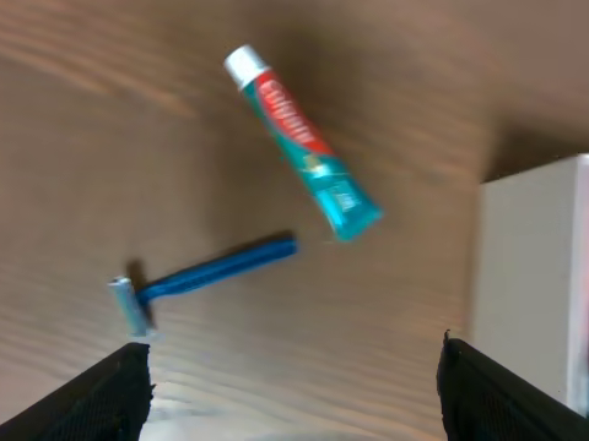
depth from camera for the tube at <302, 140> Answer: The distance from the camera to the tube at <302, 140> comes out to 26.1 cm.
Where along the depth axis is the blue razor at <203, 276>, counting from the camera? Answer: The camera sees the blue razor at <203, 276> at a depth of 25.5 cm.
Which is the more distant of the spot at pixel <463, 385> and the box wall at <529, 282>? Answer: Out of the spot at pixel <463, 385> and the box wall at <529, 282>, the one further from the camera is the box wall at <529, 282>.
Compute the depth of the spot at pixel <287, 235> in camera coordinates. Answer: From the viewpoint of this photo, the spot at pixel <287, 235> is 27.1 cm away.
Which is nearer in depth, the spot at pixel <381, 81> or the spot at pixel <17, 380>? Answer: The nearer to the camera, of the spot at pixel <381, 81> and the spot at pixel <17, 380>, is the spot at pixel <17, 380>.
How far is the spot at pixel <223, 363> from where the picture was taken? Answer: The spot at pixel <223, 363> has a depth from the camera of 25.5 cm.
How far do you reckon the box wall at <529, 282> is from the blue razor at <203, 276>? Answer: The vector from the box wall at <529, 282> to the blue razor at <203, 276> has a length of 19.5 cm.
